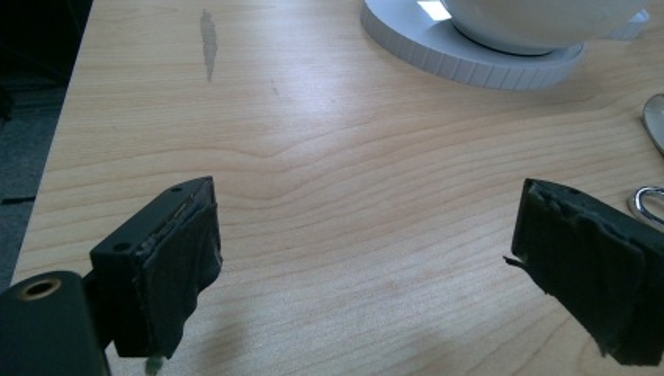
Prompt: Distance of the point at (627, 159) from the lens?
(A) 97 millimeters (B) 184 millimeters (C) 659 millimeters (D) 348 millimeters
Response: B

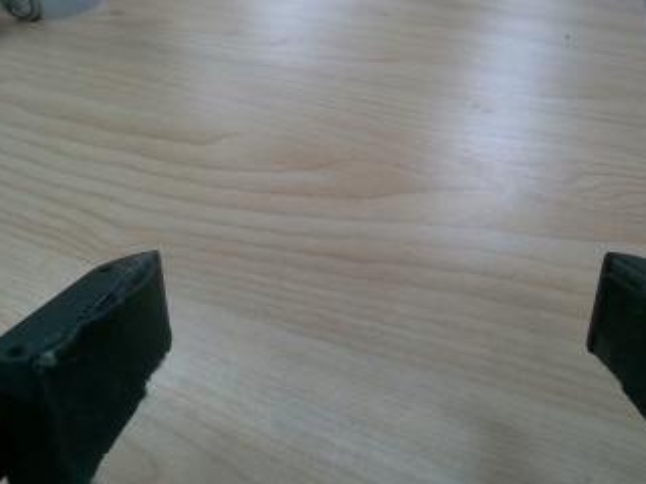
Prompt: Distance of the point at (253, 240) from the lens?
(A) 63 millimeters (B) 99 millimeters (C) 39 millimeters (D) 158 millimeters
Response: D

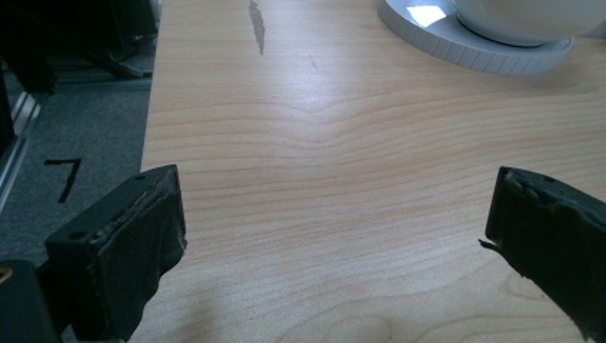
Prompt: Distance of the point at (389, 326) from the lens?
(A) 68 millimeters (B) 41 millimeters (C) 25 millimeters (D) 111 millimeters
Response: D

